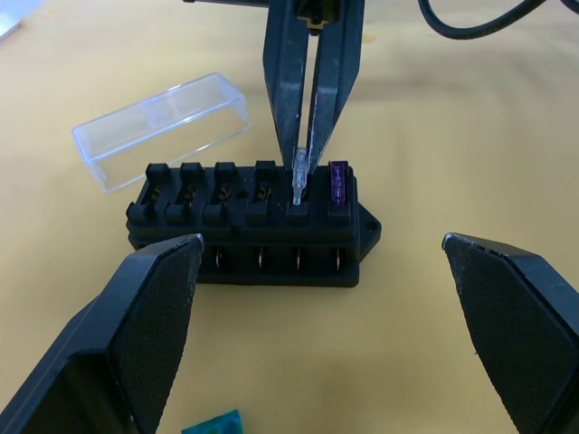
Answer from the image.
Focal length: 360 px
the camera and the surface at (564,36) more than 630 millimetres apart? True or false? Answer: False
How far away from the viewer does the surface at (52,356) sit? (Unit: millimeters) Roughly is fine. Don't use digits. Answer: Fifty-six millimetres
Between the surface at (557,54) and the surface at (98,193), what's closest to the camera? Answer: The surface at (98,193)
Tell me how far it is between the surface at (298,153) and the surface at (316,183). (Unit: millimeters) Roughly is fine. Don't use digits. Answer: Seventeen millimetres
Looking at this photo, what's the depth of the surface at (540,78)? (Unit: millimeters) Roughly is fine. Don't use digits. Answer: Two hundred thirty-five millimetres
